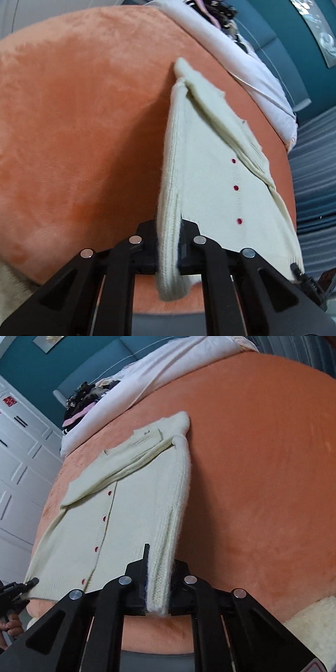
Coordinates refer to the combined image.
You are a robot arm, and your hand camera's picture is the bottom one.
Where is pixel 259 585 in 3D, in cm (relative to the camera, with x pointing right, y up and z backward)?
(11.7, -9.9, -15.7)

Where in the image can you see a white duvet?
(156,369)

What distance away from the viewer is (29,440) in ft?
4.007

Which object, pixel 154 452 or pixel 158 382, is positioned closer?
pixel 154 452

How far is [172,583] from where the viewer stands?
0.084 metres

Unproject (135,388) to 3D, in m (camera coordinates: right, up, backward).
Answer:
(-0.179, 0.711, -0.774)

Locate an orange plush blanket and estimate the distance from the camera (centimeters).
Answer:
(272, 465), 22.7 centimeters

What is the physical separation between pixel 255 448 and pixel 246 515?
0.143 metres

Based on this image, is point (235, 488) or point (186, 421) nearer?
point (235, 488)

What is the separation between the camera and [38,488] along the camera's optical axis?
123.9 cm

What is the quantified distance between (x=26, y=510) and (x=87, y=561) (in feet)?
4.460

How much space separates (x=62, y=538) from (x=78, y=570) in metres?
0.164

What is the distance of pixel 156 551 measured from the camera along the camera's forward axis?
0.348 ft

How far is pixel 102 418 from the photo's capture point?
0.846 m

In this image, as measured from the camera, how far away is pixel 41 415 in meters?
1.447

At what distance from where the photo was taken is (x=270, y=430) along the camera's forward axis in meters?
0.265

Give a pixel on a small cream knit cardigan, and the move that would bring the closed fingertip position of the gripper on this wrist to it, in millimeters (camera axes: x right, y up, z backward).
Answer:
[130,514], offset (-63, 21, -168)

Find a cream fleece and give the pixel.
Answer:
[319, 625]

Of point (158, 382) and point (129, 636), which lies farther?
point (158, 382)

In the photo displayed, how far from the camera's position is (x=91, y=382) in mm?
1237

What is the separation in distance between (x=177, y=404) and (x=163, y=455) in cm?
34.4
